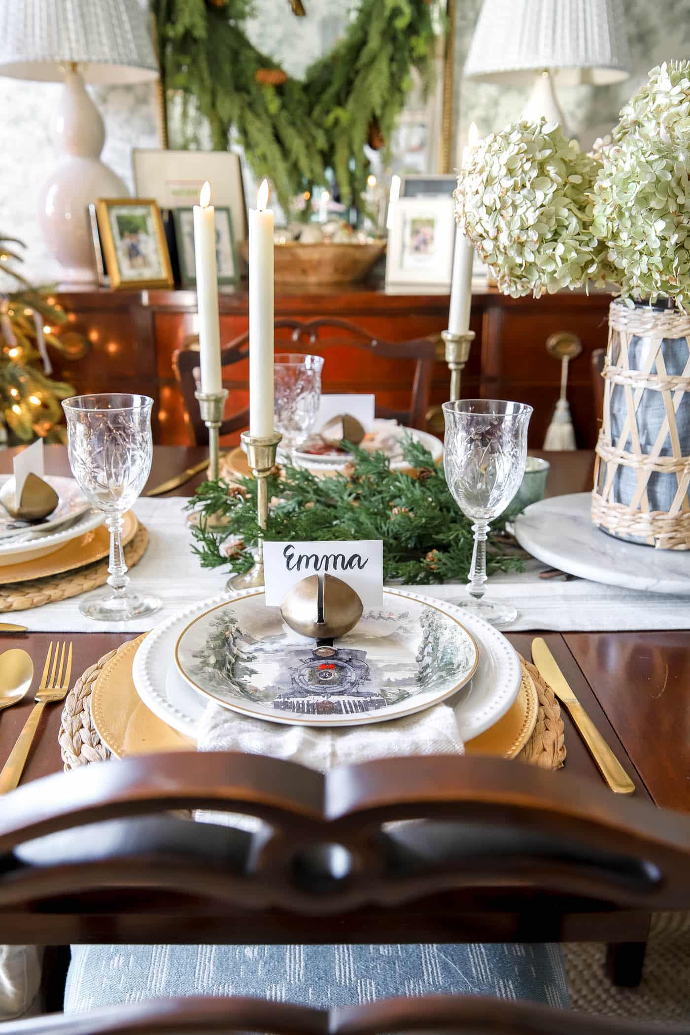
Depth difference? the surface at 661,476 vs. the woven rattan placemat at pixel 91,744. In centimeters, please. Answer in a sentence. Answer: How much farther the surface at 661,476 is than the woven rattan placemat at pixel 91,744 from the camera: 36.4 centimetres.
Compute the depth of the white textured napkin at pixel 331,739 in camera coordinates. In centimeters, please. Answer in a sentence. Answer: In this image, the depth of the white textured napkin at pixel 331,739 is roughly 86.5 centimetres.
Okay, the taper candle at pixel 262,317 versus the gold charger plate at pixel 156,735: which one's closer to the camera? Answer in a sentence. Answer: The nearer to the camera, of the taper candle at pixel 262,317 and the gold charger plate at pixel 156,735, is the gold charger plate.
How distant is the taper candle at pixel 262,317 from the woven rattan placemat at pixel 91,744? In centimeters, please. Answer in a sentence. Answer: The estimated distance from the taper candle at pixel 262,317 to the woven rattan placemat at pixel 91,744 is 43.3 centimetres.
